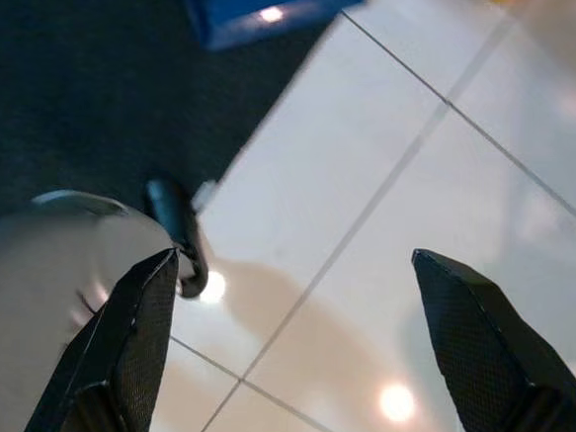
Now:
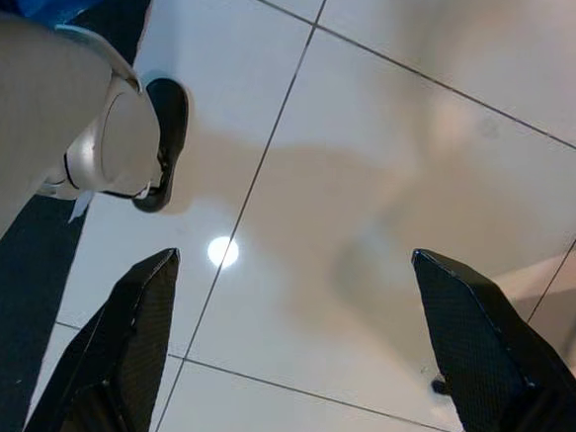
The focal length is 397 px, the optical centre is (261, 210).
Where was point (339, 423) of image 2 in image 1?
out of view
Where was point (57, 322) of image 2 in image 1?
hidden
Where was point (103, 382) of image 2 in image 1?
on the gripper
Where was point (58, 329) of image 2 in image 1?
hidden
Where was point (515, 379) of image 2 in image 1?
on the gripper
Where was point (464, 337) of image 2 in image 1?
on the gripper
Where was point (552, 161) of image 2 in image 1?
out of view
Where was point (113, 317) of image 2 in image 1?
on the gripper
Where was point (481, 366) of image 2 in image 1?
on the gripper
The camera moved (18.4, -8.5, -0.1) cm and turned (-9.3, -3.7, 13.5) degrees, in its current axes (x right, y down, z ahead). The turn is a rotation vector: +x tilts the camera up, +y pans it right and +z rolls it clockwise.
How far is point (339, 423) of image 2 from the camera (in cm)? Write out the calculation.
In image 1: out of view, so can't triangulate
Estimated depth: about 79.6 cm
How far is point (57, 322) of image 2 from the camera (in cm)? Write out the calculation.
In image 1: hidden, so can't triangulate
Estimated depth: about 65.2 cm
